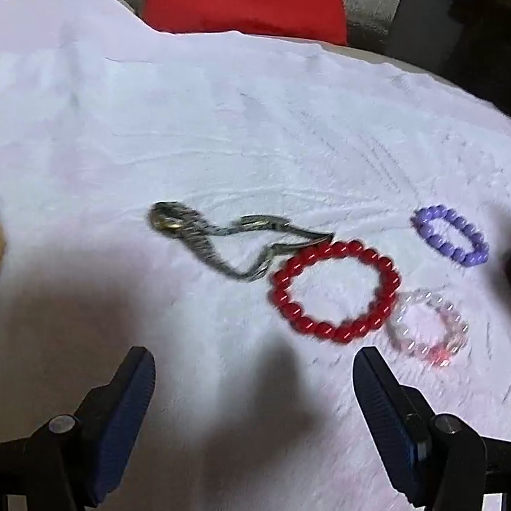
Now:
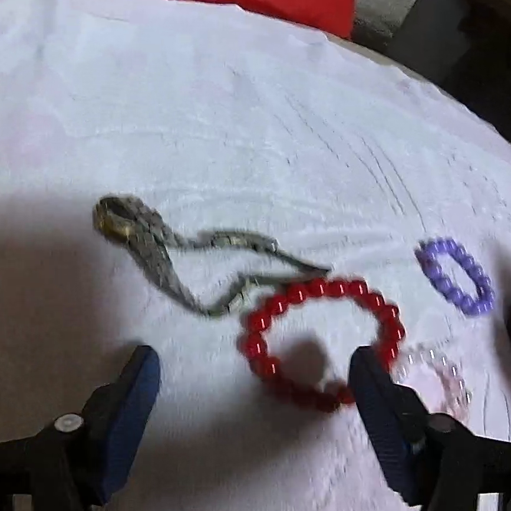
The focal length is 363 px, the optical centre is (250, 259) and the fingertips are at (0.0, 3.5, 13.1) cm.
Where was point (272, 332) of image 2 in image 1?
[294, 286]
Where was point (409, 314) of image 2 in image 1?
[405, 266]
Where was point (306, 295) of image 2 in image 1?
[317, 257]
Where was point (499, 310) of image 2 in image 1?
[496, 261]
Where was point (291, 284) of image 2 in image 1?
[305, 249]
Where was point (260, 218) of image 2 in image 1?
[277, 207]
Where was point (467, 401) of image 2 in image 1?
[467, 331]
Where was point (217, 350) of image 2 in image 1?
[252, 303]
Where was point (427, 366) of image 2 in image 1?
[425, 306]
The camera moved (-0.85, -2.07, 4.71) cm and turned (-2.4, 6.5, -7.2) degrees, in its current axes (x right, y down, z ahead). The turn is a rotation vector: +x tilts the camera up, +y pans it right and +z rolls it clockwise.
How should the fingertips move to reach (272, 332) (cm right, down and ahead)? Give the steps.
In image 1: (294, 286)
Lens distortion: small
With the camera's turn undone = (294, 286) rotated by (2.4, -6.5, 7.2) degrees = (250, 273)
Shift in y = 273 - 332 = -59 px
Pixels from centre = 273 - 259 = 14 px
Depth = (focal length * move down - pixels from centre * move ahead) / shift = (363 * (-2.07) - 14 * 4.71) / (-59) = (-751.41 - 65.94) / (-59) = -817.35 / (-59) = 13.9 cm
Right of the camera = (x - centre x) * depth / focal length = (272 - 250) * 13.9 / 363 = 0.8 cm
Down from the camera = (y - centre y) * depth / focal length = (332 - 259) * 13.9 / 363 = 2.8 cm
From the fingertips = (right, down, depth) - fingertips = (0.8, 2.8, 13.9) - (0.0, 3.5, 13.1) = (0.8, -0.7, 0.8) cm
Between the fingers? maybe
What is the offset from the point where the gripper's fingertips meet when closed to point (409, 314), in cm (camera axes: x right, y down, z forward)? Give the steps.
In image 1: (405, 266)
Lens distortion: significant, but it mostly cancels in the depth
With the camera's turn undone = (405, 266) rotated by (2.4, -6.5, 7.2) degrees = (357, 267)
Shift in x = 357 - 409 = -52 px
Pixels from centre = 357 - 250 = 107 px
Depth = (focal length * move right - pixels from centre * move ahead) / shift = (363 * (-0.85) - 107 * 4.71) / (-52) = (-308.55 - 503.97) / (-52) = -812.52 / (-52) = 15.6 cm
Right of the camera ≈ 7.4 cm
Down from the camera ≈ 2.5 cm
From the fingertips = (right, down, depth) - fingertips = (7.4, 2.5, 15.6) - (0.0, 3.5, 13.1) = (7.4, -1.0, 2.5) cm
Between the fingers? no
